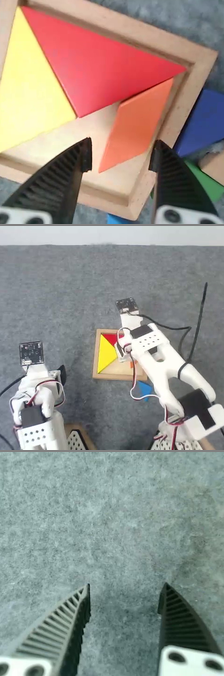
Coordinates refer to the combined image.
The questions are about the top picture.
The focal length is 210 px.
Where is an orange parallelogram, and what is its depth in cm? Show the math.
Pixel: (135, 123)
Edges: (115, 118), (154, 132)
Size in the image = sqrt((154 - 115)**2 + (132 - 118)**2) = 41 px
Physical size ~ 2.5 cm
Depth = focal length * physical size / size in the image = 210 * 2.5 / 41 = 12.8 cm
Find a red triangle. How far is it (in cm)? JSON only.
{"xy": [95, 61], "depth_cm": 11.8}
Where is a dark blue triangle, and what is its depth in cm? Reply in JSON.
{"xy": [217, 117], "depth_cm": 12.7}
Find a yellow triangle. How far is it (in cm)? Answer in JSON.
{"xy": [26, 93], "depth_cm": 12.6}
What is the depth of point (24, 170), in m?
0.141
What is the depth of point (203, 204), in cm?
8.0
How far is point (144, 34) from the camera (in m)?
0.114
